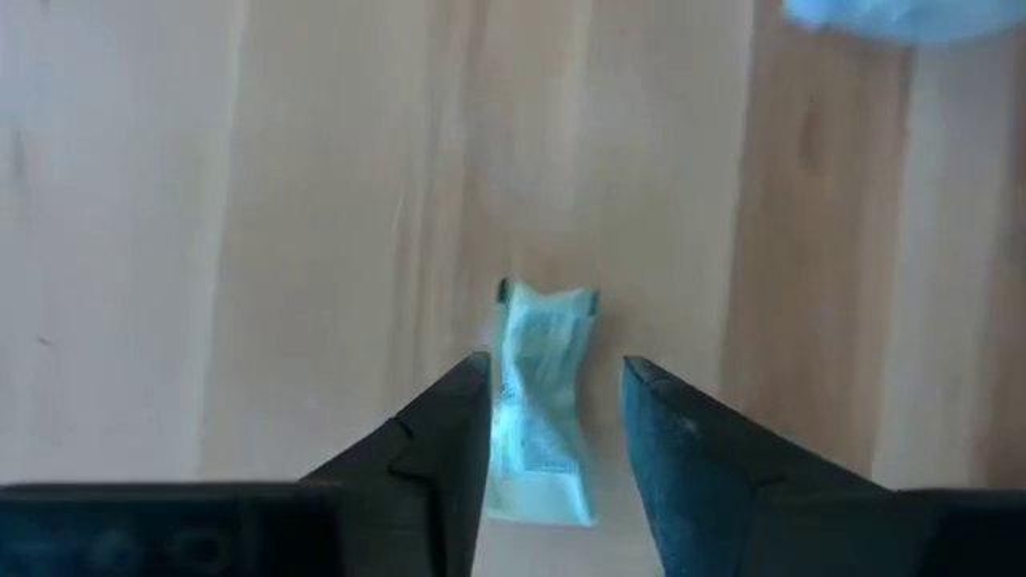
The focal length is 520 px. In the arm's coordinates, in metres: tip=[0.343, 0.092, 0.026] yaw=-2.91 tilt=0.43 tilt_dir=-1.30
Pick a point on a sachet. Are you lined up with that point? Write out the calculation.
Sachet: pixel (537, 403)
Spot straight below the gripper: (558, 377)
Offset right in the image ≈ -0.005 m
Offset up in the image ≈ -0.006 m
Image right, in the arm's axes = (cos(yaw), sin(yaw)) = (cos(-2.91), sin(-2.91)) = (-0.973, -0.230)
Image up, in the arm's axes = (-sin(yaw), cos(yaw)) = (0.230, -0.973)
Move = offset right × image right + offset up × image up = -0.005 × (-0.973, -0.230) + (-0.006) × (0.230, -0.973) = (0.003, 0.007) m
Goal = tip + move = (0.343, 0.092) + (0.003, 0.007) = (0.346, 0.099) m
Length of the move = √(0.003² + 0.007²) = 0.008 m
Lined up (within 0.02 m)? 0.008 < 0.02, so yes
